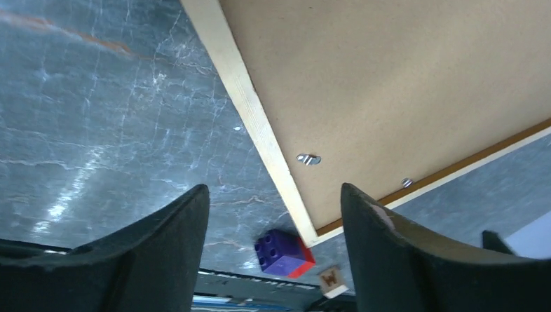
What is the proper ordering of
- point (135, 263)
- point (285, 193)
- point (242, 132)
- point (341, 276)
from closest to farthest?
point (135, 263)
point (242, 132)
point (285, 193)
point (341, 276)

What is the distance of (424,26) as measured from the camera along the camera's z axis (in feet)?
0.62

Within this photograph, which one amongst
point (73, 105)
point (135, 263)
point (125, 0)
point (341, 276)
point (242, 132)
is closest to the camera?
point (135, 263)

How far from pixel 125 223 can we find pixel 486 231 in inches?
14.65

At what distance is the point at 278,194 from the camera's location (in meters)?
0.28

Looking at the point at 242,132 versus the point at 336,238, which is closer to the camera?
the point at 242,132

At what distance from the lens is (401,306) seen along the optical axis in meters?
0.08

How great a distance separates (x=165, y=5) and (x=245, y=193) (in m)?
0.16

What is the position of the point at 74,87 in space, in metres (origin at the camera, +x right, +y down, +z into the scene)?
(-0.105, -0.036, 0.157)

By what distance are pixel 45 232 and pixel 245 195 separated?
148 mm

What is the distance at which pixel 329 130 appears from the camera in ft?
0.74

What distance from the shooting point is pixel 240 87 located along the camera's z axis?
166 mm

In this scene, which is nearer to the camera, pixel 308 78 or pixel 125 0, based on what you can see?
pixel 125 0

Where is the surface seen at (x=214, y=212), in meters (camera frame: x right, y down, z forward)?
(-0.053, 0.049, 0.263)

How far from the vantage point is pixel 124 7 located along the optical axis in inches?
5.52

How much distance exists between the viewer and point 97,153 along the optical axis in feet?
0.61

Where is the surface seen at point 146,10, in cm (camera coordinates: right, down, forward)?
(-6.2, -7.0, 14.4)

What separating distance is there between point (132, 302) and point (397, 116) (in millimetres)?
223

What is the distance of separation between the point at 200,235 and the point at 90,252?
2.37 inches

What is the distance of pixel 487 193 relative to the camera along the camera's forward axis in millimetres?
442

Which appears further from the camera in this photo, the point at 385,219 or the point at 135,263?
the point at 385,219

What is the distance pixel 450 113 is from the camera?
259 millimetres

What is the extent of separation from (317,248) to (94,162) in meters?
0.28
